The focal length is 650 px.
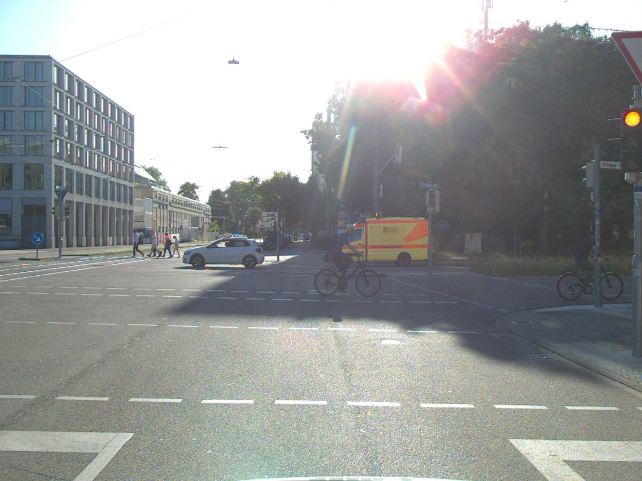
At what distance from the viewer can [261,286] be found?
19.7 m

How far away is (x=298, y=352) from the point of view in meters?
8.91

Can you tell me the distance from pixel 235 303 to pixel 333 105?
125 ft

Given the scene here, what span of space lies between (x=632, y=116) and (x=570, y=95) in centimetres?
4065

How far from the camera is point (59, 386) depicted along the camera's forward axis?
6.76 meters

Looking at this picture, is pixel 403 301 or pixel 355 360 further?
pixel 403 301

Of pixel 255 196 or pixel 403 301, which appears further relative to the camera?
pixel 255 196

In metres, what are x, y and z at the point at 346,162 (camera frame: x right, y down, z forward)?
(1.79, -5.36, 46.45)

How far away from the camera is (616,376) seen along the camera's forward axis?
7705mm

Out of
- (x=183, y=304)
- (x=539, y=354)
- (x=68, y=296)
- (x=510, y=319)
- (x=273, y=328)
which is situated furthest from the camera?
(x=68, y=296)

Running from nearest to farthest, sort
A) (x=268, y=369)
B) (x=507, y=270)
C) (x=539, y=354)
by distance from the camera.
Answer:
(x=268, y=369) < (x=539, y=354) < (x=507, y=270)

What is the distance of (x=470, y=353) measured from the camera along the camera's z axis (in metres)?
9.15

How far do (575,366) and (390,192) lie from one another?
128 feet

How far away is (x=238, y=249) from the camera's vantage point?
105 feet

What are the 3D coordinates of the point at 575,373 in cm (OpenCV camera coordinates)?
(309, 155, 785)

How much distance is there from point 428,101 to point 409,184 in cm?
556

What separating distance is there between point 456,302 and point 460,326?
4259 mm

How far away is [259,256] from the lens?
105ft

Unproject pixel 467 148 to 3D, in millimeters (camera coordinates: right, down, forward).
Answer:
(9450, -5704, 41803)

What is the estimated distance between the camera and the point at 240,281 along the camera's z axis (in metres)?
21.7

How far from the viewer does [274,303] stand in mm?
15423

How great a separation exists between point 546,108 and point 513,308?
3026 centimetres

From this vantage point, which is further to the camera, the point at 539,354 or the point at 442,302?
the point at 442,302
